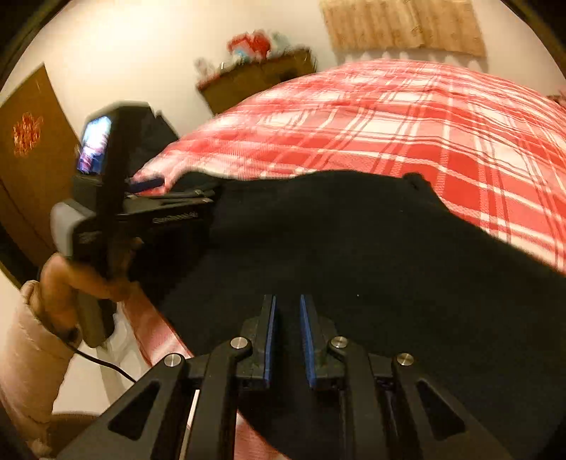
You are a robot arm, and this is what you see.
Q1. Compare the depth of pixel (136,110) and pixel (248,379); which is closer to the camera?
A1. Pixel (248,379).

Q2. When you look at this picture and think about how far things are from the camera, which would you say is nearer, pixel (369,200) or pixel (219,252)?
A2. Pixel (369,200).

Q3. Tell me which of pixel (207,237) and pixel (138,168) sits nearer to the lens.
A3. Pixel (207,237).

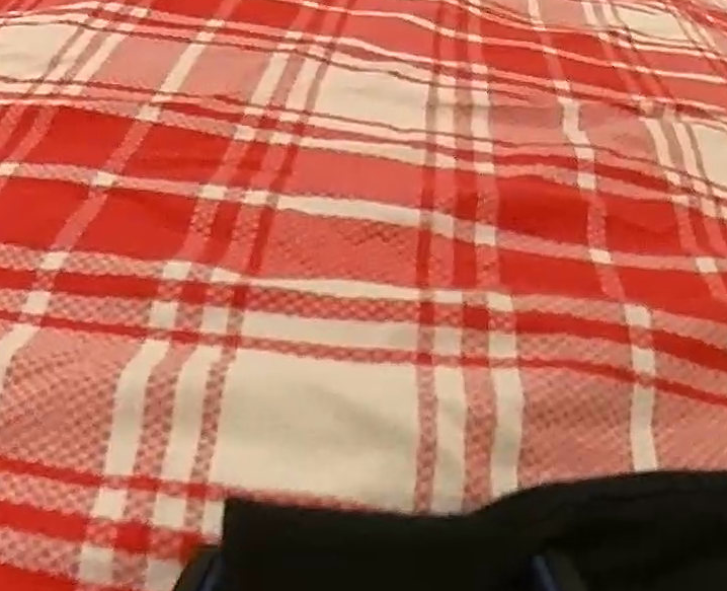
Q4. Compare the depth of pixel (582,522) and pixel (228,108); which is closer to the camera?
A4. Pixel (582,522).

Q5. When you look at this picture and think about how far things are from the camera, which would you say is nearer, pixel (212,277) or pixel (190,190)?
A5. Pixel (212,277).

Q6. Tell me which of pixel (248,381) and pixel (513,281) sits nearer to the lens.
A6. Pixel (248,381).

